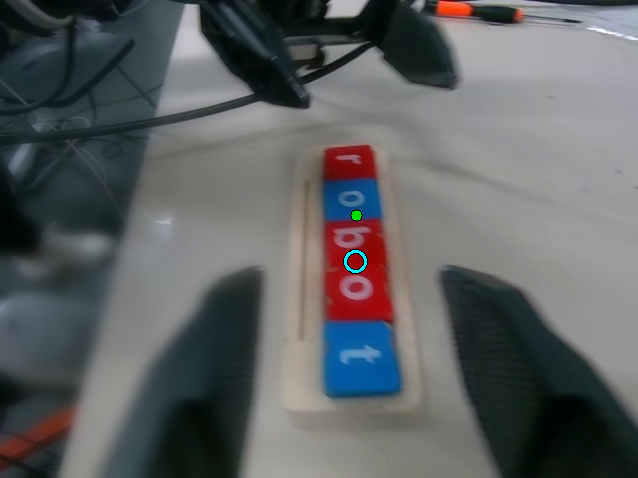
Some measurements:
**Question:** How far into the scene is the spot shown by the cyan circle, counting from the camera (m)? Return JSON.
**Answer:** {"result_m": 0.202}

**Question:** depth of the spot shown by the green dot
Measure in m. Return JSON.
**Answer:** {"result_m": 0.219}

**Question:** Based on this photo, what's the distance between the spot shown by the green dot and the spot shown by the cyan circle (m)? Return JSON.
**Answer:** {"result_m": 0.030}

